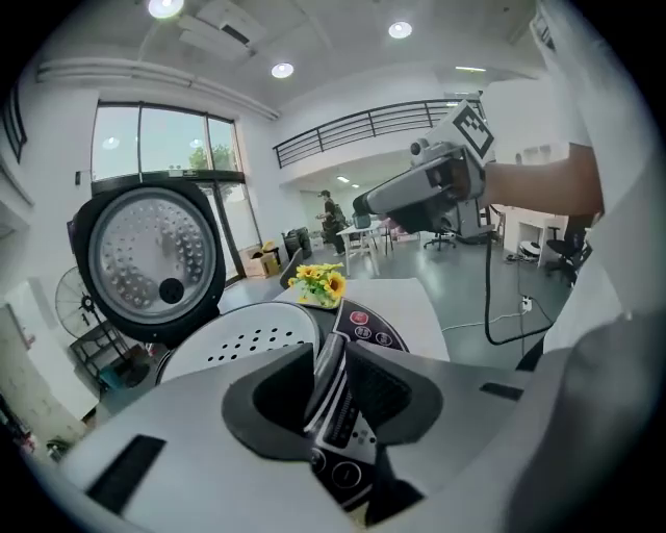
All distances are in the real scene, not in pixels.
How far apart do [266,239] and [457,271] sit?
4.446 metres

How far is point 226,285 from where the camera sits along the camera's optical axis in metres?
3.263

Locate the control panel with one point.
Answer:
(364, 325)

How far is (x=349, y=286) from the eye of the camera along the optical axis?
0.700m

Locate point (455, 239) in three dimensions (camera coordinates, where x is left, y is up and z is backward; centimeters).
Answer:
(-304.2, 66.2, -317.0)

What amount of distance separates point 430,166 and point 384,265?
283.6 cm

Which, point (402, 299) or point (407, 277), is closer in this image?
point (402, 299)

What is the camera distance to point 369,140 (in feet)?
11.111

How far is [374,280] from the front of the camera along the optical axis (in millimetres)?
713

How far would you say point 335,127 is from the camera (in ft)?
11.551

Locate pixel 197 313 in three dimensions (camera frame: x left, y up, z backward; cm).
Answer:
(25.3, -8.9, -24.3)

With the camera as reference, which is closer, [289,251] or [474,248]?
[474,248]

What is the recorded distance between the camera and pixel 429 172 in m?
0.129

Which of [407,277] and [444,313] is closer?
[444,313]

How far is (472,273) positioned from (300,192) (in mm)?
5802

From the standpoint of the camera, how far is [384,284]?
2.162ft

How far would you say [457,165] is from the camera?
0.120m

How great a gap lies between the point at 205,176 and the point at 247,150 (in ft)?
4.865
